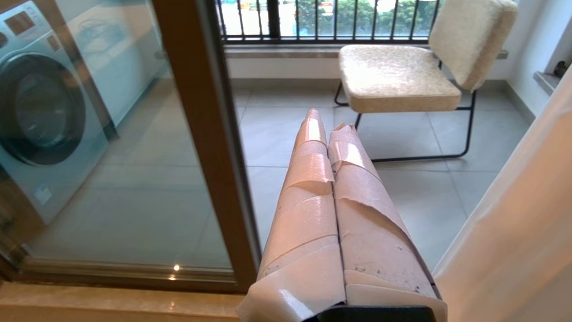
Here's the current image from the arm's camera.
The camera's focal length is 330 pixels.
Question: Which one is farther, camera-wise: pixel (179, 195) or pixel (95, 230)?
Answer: pixel (95, 230)

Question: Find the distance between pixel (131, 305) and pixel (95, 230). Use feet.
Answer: 1.1

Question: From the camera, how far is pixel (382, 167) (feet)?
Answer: 5.8

